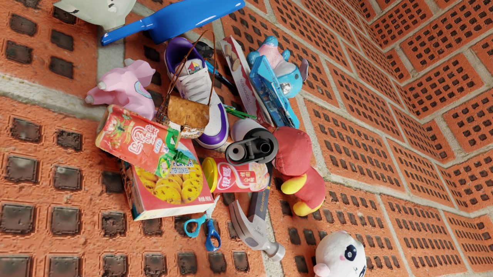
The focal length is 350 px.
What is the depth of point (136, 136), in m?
0.540
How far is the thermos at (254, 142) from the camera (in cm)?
72.0
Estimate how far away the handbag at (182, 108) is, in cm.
62.3
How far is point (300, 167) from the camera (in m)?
0.775
